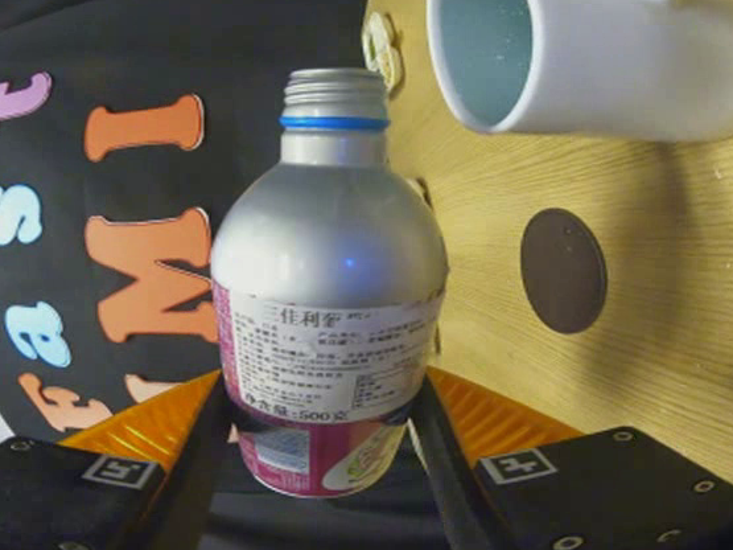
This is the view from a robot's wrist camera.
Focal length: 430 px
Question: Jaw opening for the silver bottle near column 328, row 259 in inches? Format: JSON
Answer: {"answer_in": 2.3}

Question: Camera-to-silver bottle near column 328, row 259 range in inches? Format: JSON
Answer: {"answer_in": 3.6}

